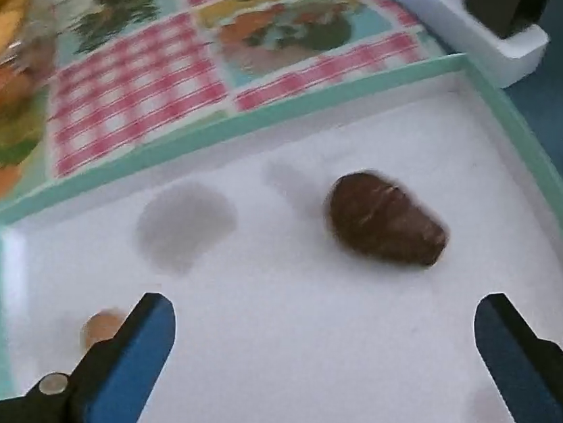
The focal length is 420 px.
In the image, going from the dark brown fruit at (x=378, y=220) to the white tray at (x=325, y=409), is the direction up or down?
down
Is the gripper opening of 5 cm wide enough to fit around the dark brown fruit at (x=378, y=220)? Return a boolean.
true
